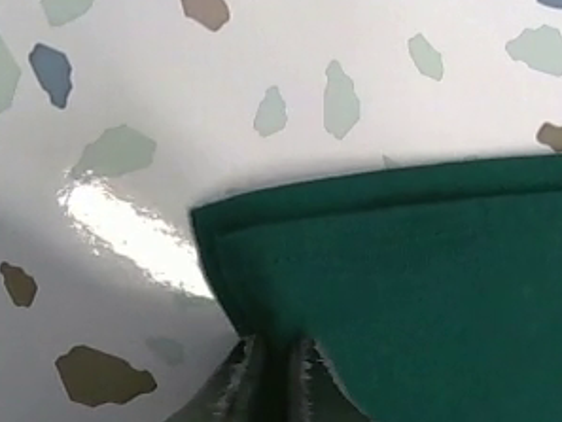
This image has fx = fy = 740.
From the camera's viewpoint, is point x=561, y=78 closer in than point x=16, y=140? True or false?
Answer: false
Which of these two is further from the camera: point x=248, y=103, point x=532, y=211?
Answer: Point x=532, y=211.
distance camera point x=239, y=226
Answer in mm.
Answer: Somewhere near 149 mm.
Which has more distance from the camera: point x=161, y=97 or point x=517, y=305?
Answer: Point x=517, y=305, by depth.
